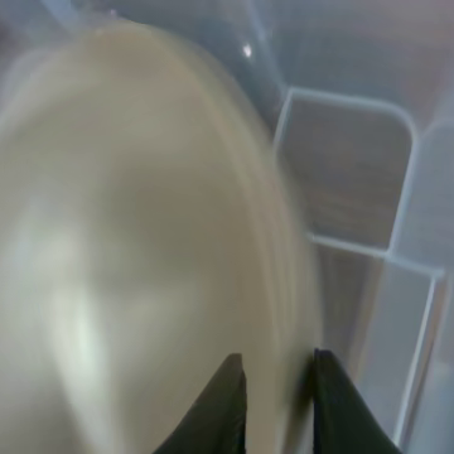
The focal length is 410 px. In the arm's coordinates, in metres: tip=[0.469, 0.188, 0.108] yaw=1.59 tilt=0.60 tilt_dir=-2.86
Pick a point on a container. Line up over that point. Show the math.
Container: at (428, 100)
Where the gripper would land: (308, 328)
Offset right in the picture ≈ 0.063 m
Offset up in the picture ≈ 0.115 m
Picture right, in the arm's axes = (cos(yaw), sin(yaw)) = (cos(1.59), sin(1.59)) = (-0.019, 1.000)
Picture up, in the arm's axes = (-sin(yaw), cos(yaw)) = (-1.000, -0.019)
Move = offset right × picture right + offset up × picture up = 0.063 × (-0.019, 1.000) + 0.115 × (-1.000, -0.019) = (-0.116, 0.061) m
Goal = tip + move = (0.469, 0.188) + (-0.116, 0.061) = (0.353, 0.249) m
Distance to move = √((-0.116)² + 0.061²) = 0.131 m
Lined up before moving (within 0.02 m)? 0.131 ≥ 0.02, so no
